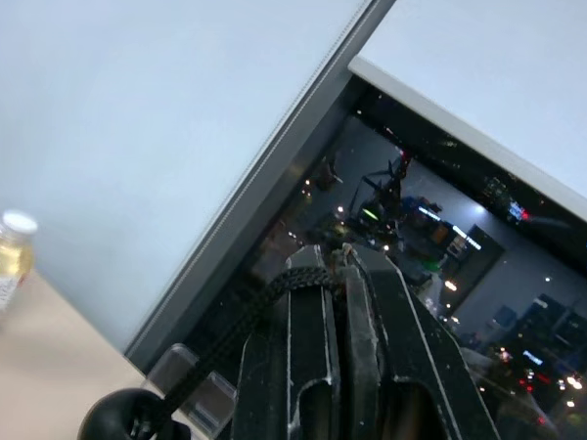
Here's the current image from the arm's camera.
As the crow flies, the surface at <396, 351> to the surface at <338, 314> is 1.4 cm.
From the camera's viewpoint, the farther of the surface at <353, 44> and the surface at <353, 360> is the surface at <353, 44>.
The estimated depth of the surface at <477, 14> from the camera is 63.1 cm.
